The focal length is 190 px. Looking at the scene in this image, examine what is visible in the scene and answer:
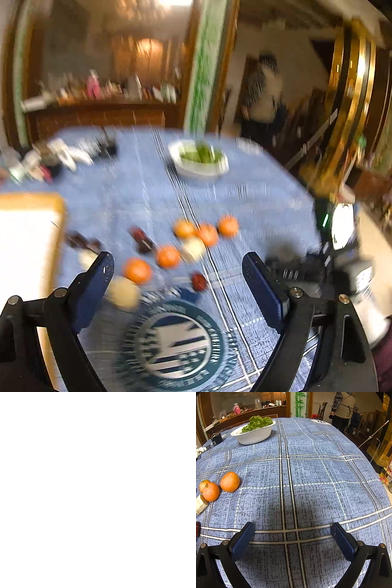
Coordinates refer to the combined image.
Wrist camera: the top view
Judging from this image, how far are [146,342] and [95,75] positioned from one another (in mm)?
1393

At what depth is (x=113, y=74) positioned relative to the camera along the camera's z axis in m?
1.049

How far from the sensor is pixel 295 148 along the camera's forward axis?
9.563 ft

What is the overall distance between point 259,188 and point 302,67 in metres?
4.059

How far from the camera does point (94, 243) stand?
0.748 ft

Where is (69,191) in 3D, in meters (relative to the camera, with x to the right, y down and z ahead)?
(-0.268, -0.012, 0.329)

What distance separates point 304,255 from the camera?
0.311 meters

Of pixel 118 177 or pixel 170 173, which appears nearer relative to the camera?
pixel 118 177

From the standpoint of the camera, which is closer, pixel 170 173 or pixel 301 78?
pixel 170 173

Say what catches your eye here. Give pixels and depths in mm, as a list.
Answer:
- pale chunk [123,292]: 173 mm
- date [198,281]: 230 mm

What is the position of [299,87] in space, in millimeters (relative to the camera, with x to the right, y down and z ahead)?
(2188, -2243, 2930)

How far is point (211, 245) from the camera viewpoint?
28.4 centimetres

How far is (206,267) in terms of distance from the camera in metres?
0.260

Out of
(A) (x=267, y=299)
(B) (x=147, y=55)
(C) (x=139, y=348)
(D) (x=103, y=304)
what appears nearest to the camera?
(A) (x=267, y=299)

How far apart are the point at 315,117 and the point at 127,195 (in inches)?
145.46

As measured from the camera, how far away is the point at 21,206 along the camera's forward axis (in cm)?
23.7

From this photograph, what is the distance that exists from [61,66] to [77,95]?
0.364 meters

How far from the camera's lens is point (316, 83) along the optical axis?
102.02 inches
